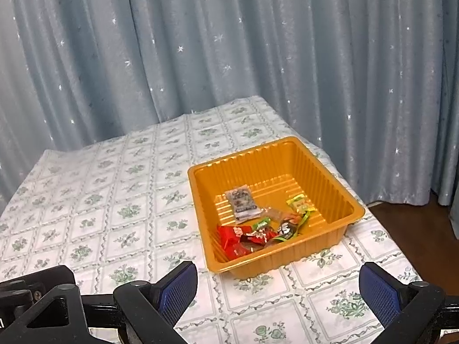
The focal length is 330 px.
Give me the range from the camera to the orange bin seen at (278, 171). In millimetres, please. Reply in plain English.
The orange bin seen at (278, 171) lies at roughly 637 millimetres from the camera.
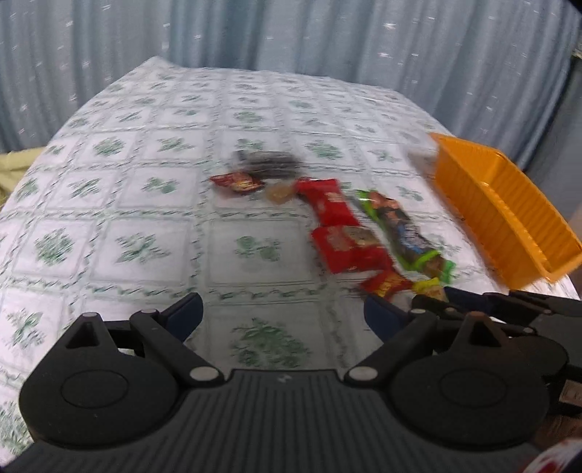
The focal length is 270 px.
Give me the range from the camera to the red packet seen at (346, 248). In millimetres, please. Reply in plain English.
The red packet seen at (346, 248) lies at roughly 207 millimetres from the camera.
